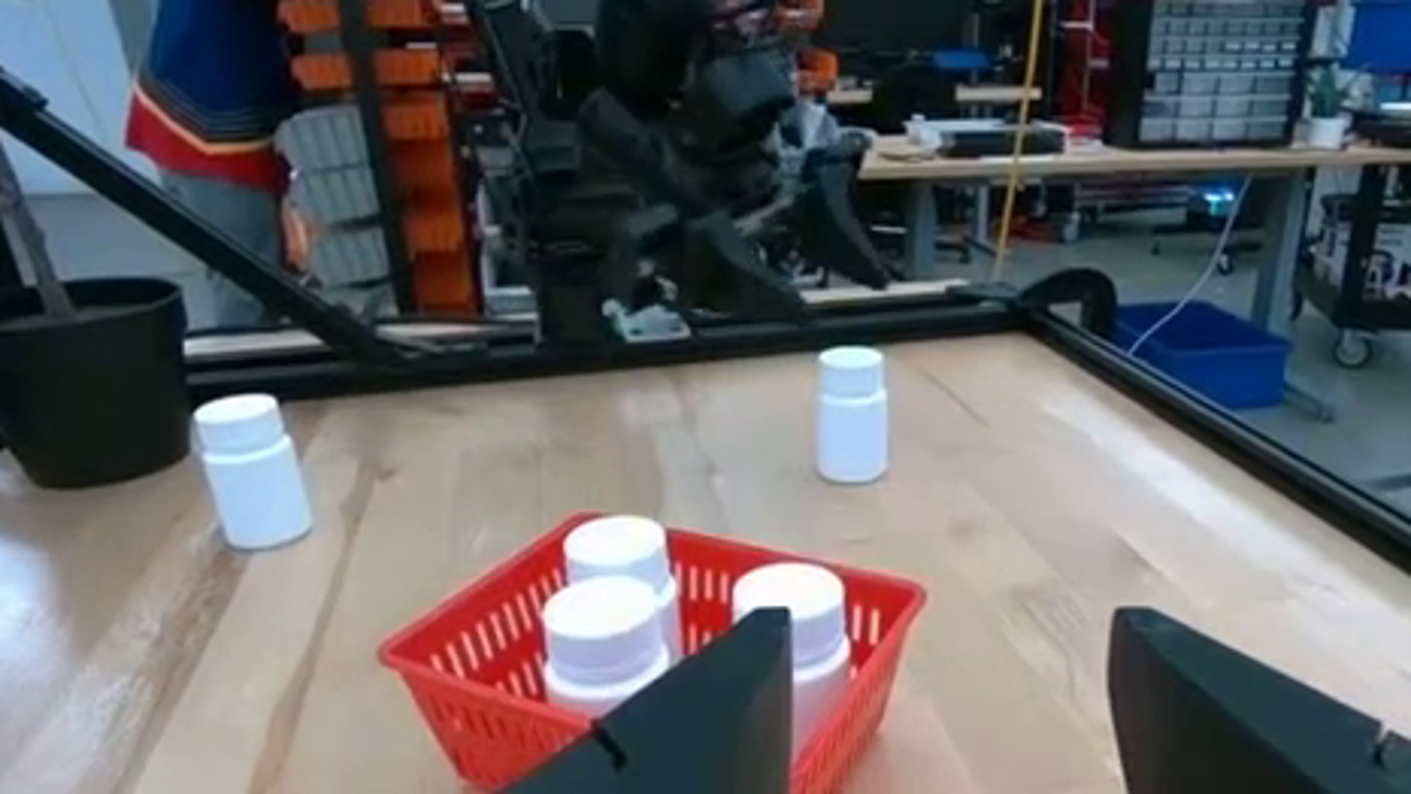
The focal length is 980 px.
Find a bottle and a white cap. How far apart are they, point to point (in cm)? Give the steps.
Bottle: pixel (252, 471), depth: about 46.6 cm
White cap: pixel (616, 547), depth: about 34.2 cm
Difference in the image plane: about 20.7 cm
Depth difference = 46.6 - 34.2 = 12.4 cm
Distance = sqrt(difference in the image plane^2 + depth difference^2) = sqrt(20.7^2 + 12.4^2) = 24.1 cm
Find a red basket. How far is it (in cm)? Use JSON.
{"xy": [440, 650], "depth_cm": 32.9}
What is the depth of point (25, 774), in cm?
33.9
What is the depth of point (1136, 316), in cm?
307.2
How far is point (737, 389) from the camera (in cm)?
68.8
